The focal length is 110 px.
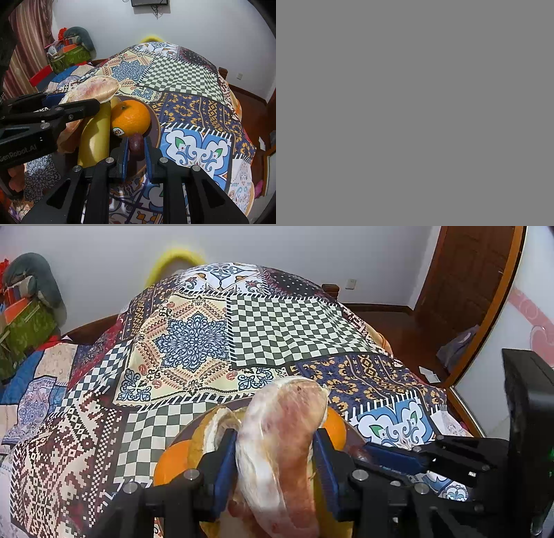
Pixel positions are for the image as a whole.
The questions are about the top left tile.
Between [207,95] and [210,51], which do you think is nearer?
[207,95]

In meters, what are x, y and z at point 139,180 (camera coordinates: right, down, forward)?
(0.006, 0.087, 0.120)

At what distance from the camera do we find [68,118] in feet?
0.26

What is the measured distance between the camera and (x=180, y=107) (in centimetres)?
20.9

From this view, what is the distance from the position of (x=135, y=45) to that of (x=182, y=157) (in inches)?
19.44

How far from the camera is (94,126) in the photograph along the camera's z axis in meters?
0.12

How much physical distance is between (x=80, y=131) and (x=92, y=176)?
7.3 cm

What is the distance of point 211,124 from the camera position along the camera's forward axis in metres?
0.16

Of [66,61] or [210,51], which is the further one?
[66,61]

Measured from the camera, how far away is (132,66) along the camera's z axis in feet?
1.17

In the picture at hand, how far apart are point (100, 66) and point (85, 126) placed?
0.46 m

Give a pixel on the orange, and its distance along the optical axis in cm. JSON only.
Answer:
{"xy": [130, 117], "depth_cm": 13.7}

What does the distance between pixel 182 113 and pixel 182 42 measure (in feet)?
3.92

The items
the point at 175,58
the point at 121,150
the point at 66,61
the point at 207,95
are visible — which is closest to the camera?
the point at 121,150

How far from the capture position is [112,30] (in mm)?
1047

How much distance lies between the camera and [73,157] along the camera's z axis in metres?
0.13

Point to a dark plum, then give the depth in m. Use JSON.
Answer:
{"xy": [136, 144], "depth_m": 0.113}

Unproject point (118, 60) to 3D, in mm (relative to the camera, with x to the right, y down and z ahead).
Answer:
(-62, -202, 363)

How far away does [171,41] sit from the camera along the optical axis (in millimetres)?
972
